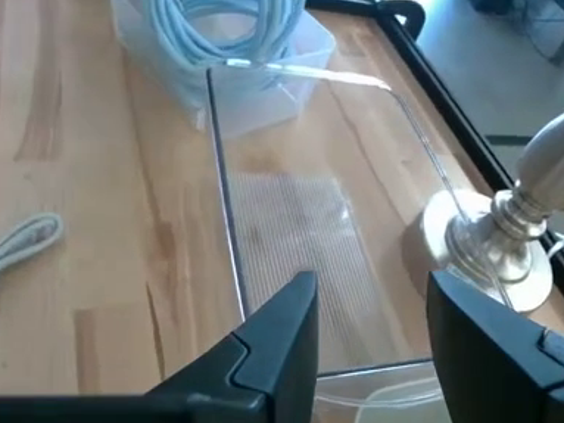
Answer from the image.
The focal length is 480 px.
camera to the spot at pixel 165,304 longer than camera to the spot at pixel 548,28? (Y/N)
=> N
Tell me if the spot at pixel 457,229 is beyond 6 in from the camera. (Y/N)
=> Y
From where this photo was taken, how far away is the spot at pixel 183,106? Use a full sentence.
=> From the viewpoint of this photo, the spot at pixel 183,106 is 17.5 in away.
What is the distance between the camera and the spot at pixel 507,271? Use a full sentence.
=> The distance between the lens and the spot at pixel 507,271 is 14.3 in.
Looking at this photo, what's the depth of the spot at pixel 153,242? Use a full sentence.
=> The spot at pixel 153,242 lies at roughly 13.9 in from the camera.
